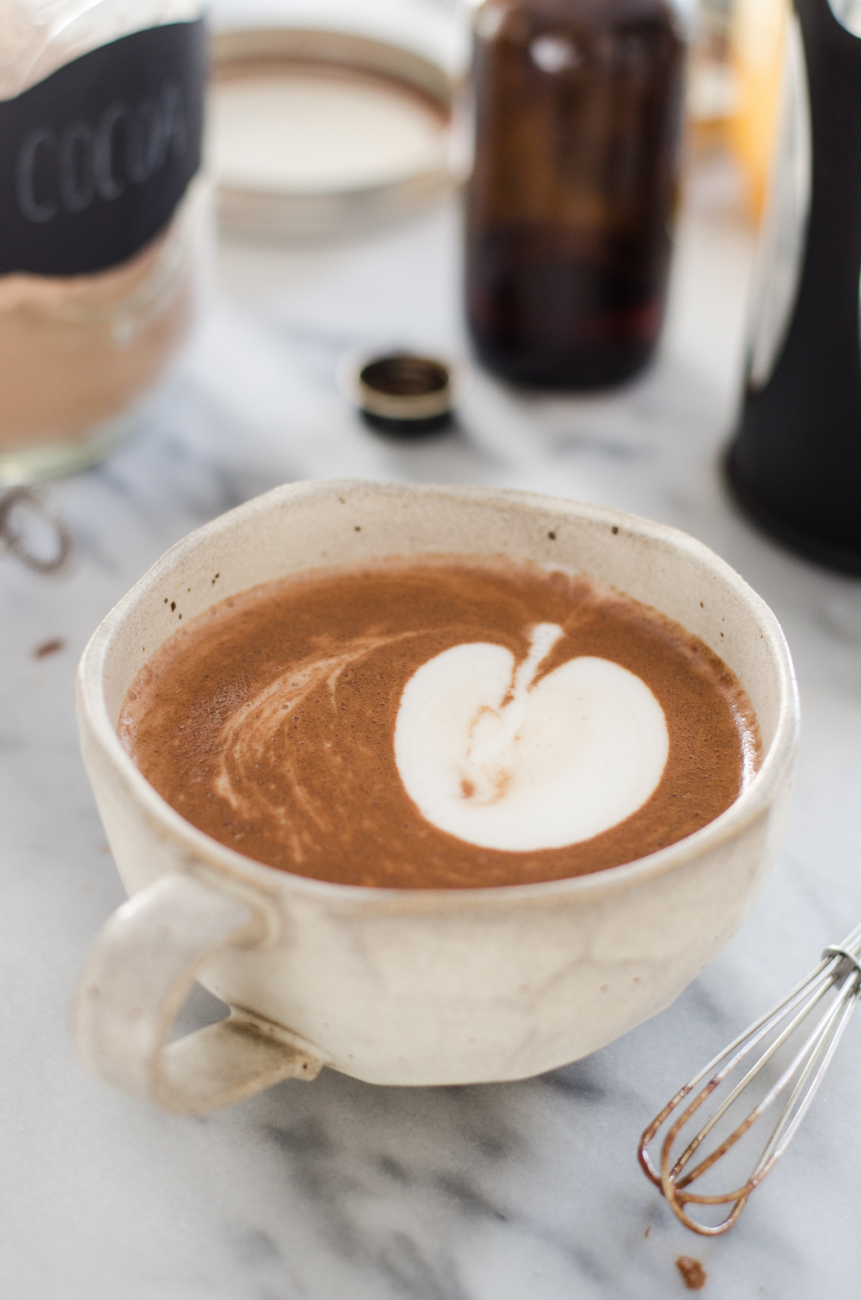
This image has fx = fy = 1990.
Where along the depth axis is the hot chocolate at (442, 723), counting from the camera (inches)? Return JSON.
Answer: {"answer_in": 13.1}
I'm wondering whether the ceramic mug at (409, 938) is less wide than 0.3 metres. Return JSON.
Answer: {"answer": true}
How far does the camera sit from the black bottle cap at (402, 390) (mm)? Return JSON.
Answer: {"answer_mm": 481}
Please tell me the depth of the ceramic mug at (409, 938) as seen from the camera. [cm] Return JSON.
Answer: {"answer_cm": 27.2}
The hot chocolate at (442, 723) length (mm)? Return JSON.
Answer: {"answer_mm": 105}
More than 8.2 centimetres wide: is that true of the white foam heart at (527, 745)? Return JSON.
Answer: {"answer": false}
